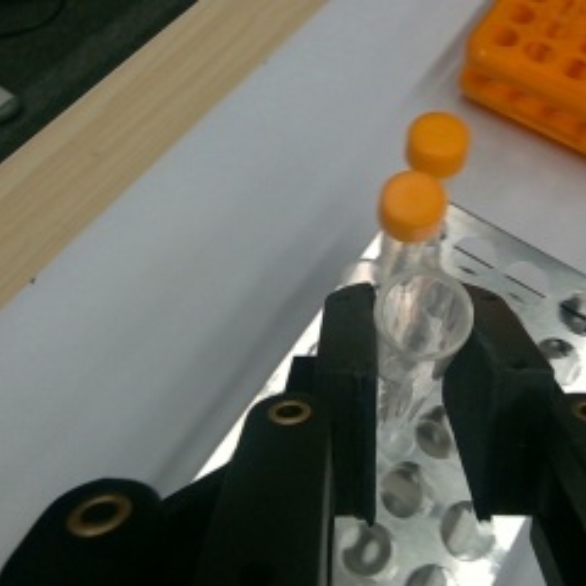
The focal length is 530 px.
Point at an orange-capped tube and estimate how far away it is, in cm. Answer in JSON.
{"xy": [438, 133], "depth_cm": 17.4}
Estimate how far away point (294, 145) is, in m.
0.327
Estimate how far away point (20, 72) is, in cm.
122.8
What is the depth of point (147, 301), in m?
0.284
